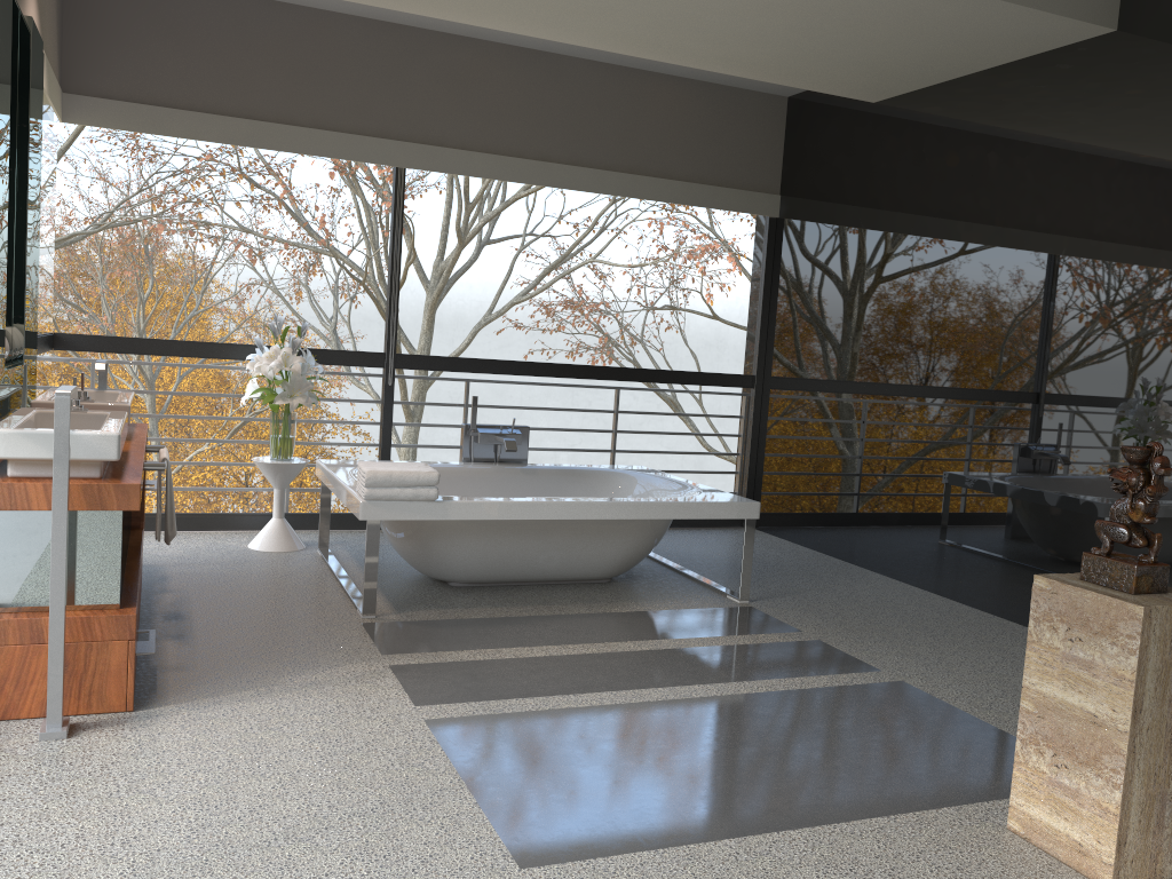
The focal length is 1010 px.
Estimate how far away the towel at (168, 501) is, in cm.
401.9
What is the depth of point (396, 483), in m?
4.340
